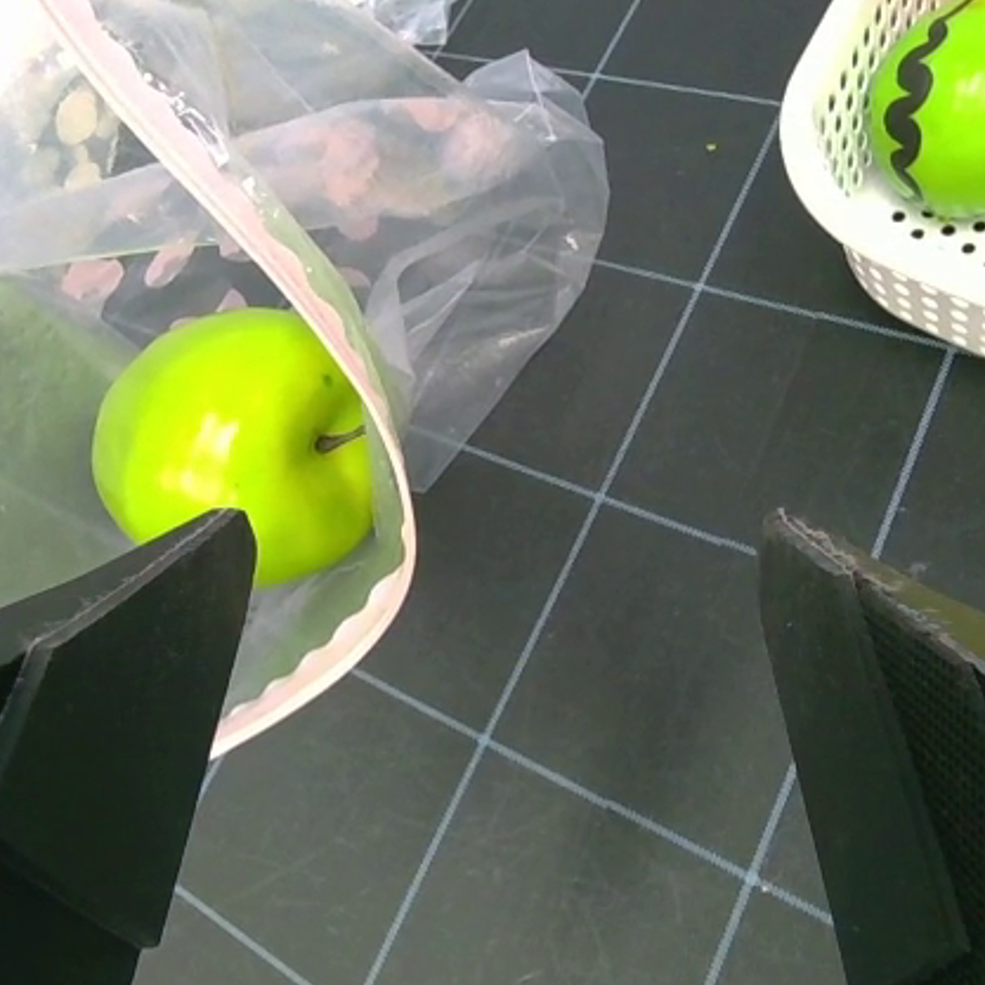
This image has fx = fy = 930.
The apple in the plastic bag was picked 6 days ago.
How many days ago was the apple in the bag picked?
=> It was picked 6 days ago.
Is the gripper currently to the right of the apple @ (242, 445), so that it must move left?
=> Yep
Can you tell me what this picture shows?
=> A gripper's two dark jaws are over a dark mat with a grid of pale lines, with a green apple in a clear plastic bag on the left and a white perforated basket holding a green item with a wavy black marking at the upper right.
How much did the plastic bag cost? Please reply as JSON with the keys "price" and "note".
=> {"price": null, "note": "The price of the plastic bag can't be told from the photo."}
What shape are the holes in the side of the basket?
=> The holes in the basket are round to oval.
